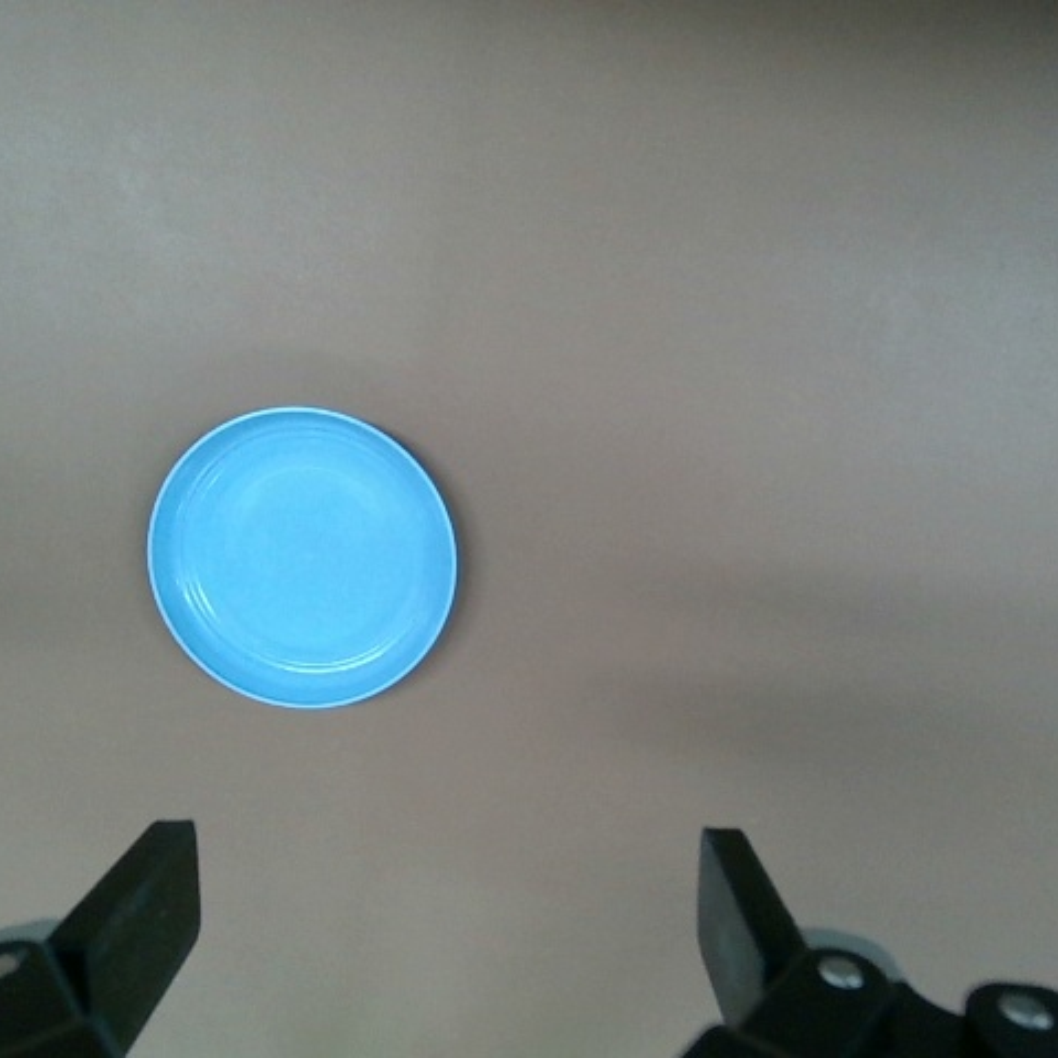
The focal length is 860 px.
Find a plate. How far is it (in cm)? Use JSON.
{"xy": [303, 552], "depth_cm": 55.8}
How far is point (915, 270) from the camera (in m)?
0.53
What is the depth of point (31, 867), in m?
0.61
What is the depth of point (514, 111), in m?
0.51
